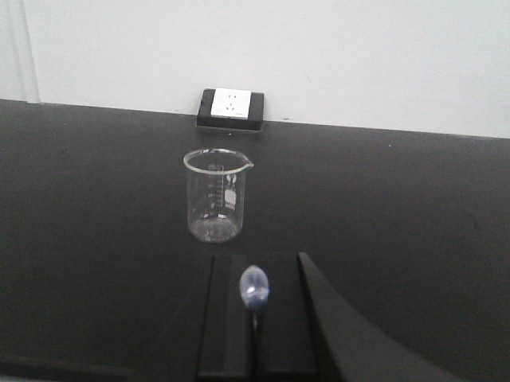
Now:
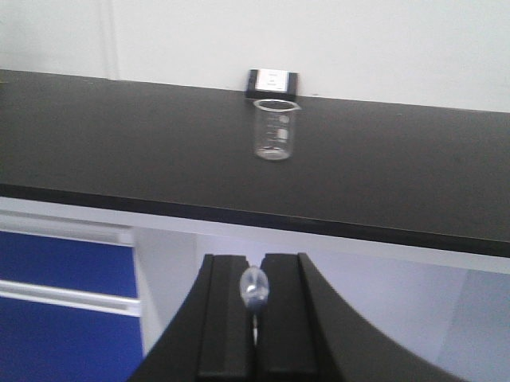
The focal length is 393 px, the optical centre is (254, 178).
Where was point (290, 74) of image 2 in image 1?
[253, 95]
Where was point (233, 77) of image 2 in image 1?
[186, 97]
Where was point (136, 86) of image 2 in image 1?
[60, 111]
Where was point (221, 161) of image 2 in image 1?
[135, 245]
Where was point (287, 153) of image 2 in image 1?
[236, 227]
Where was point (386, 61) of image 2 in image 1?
[370, 79]
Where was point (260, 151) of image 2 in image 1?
[196, 224]
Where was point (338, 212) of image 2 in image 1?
hidden
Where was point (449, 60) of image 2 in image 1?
[447, 78]
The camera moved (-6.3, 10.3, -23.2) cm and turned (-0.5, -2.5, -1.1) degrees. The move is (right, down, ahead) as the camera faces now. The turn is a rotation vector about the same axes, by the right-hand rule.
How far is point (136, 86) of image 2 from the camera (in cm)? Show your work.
Same point in image 1: (60, 111)
Lens distortion: small
With the camera's turn undone = (60, 111) rotated by (0.5, 2.5, 1.1) degrees = (82, 105)
Disparity in x = 82 - 136 = -54 px
Pixels from centre = 82 - 254 = -172 px
Depth = (focal length × move right - pixels from centre × move ahead) / disparity = (393 × (-6.3) - (-172) × (-23.2)) / (-54) = (-2475.9 - 3990.4) / (-54) = -6466.3 / (-54) = 119.7 cm
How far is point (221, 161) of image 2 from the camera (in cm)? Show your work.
Same point in image 1: (135, 245)
Lens distortion: small
With the camera's turn undone = (135, 245) rotated by (0.5, 2.5, 1.1) degrees = (152, 239)
Disparity in y = 239 - 161 = 78 px
Pixels from centre = 239 - 178 = 61 px
Depth = (focal length × move down - pixels from centre × move ahead) / disparity = (393 × 10.3 - 61 × (-23.2)) / 78 = (4047.9 - (-1415.2)) / 78 = 5463.1 / 78 = 70.0 cm
